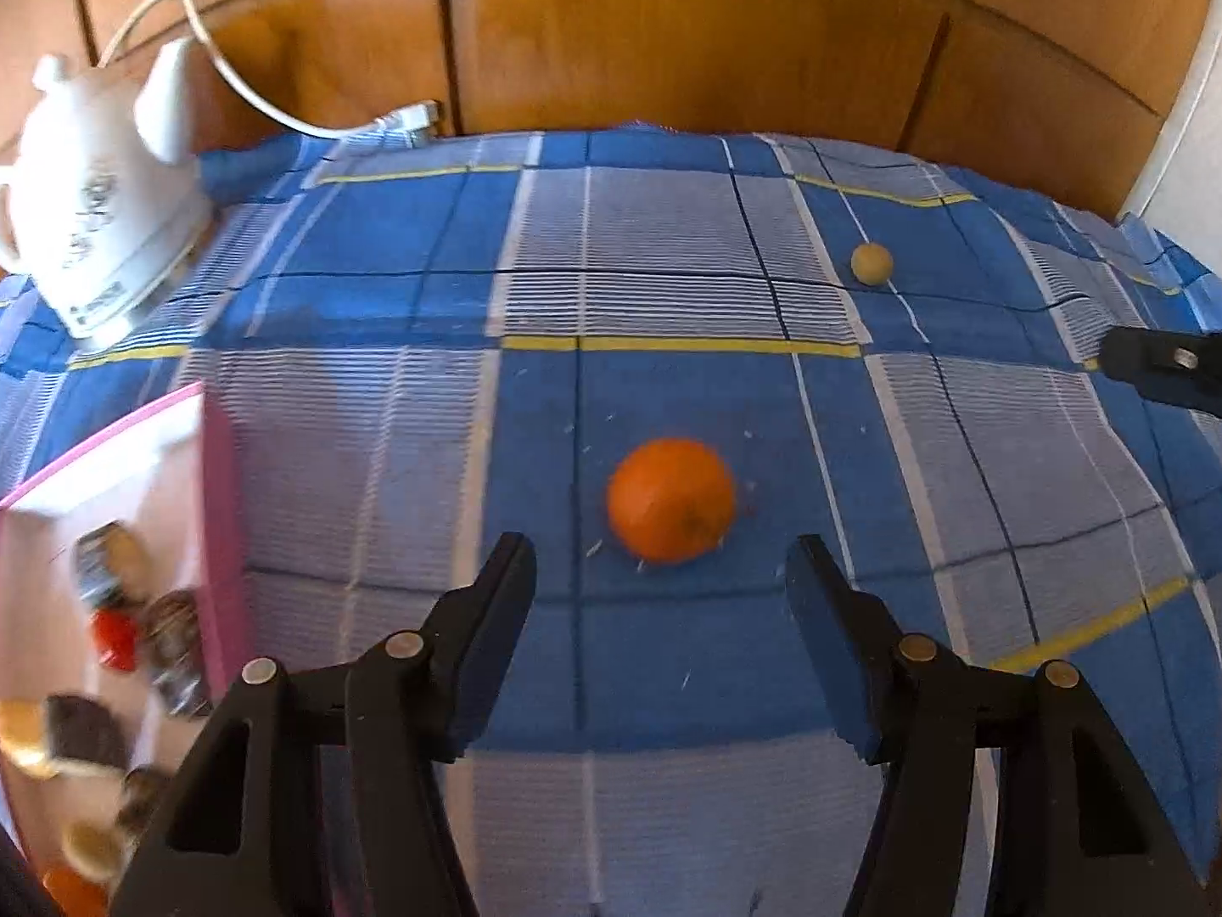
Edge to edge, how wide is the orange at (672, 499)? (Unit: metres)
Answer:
0.040 metres
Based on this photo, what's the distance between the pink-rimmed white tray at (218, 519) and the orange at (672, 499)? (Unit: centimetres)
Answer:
16.1 centimetres
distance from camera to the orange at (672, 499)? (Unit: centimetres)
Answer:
14.9 centimetres
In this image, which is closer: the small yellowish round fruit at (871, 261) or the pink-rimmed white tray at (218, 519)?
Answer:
the pink-rimmed white tray
